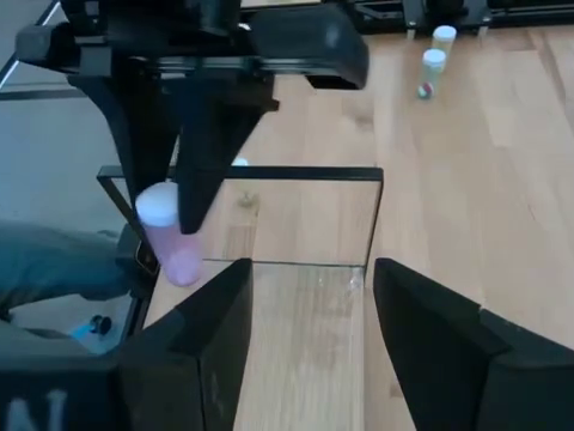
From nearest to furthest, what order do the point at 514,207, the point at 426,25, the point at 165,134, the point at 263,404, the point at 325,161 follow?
the point at 165,134 < the point at 263,404 < the point at 514,207 < the point at 325,161 < the point at 426,25

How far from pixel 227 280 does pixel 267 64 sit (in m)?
0.11

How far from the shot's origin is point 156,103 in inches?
8.14

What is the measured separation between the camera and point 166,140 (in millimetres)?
215

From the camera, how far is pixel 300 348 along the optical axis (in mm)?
326

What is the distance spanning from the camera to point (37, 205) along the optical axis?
4.900ft

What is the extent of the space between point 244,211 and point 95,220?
1168 millimetres

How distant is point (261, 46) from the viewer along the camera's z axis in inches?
5.75

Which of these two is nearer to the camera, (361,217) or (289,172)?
(289,172)

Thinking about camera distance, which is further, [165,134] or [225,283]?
[165,134]

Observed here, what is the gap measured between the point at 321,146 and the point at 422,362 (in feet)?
1.47

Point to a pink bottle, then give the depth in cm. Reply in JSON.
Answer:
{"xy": [169, 237], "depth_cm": 20.2}

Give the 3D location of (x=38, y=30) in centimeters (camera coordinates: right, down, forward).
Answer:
(-12.7, -9.5, 19.3)

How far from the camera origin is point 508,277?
1.279 ft

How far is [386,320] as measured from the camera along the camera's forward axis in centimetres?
9.9

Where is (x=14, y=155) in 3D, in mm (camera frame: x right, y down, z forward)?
(-1205, -267, 1669)

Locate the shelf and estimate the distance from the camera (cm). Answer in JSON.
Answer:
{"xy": [309, 216], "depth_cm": 45.2}

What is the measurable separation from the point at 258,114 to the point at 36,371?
0.18 meters

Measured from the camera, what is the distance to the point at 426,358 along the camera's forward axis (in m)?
0.08
